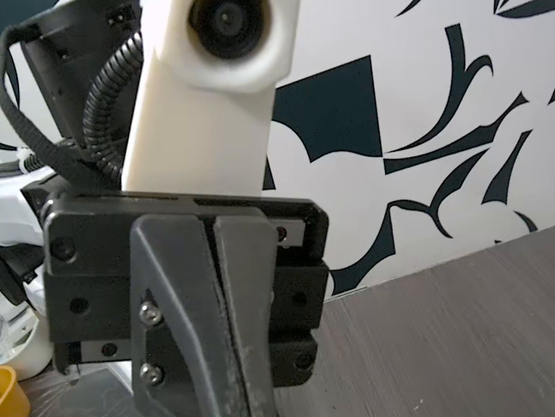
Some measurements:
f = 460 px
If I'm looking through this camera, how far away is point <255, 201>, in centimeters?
About 17.4 cm.
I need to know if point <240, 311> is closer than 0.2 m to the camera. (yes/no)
Yes.
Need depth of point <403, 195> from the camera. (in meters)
About 0.725 m.
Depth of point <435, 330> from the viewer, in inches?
About 23.0 in.
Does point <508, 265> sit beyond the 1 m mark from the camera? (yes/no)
No.
